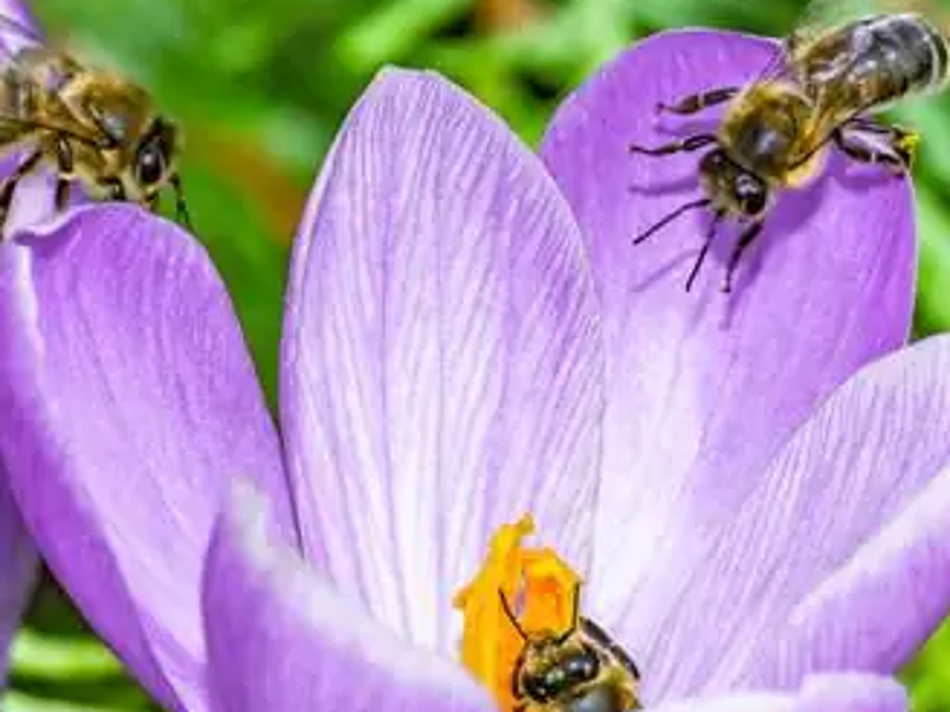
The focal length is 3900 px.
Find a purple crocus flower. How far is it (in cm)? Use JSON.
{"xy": [485, 424], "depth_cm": 16.8}
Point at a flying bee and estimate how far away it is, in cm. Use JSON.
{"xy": [809, 108], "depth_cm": 17.3}
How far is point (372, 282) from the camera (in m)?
0.165
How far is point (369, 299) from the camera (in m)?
0.165
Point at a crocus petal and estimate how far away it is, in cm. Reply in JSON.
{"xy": [711, 337], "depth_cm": 16.9}
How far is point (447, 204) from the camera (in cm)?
16.5
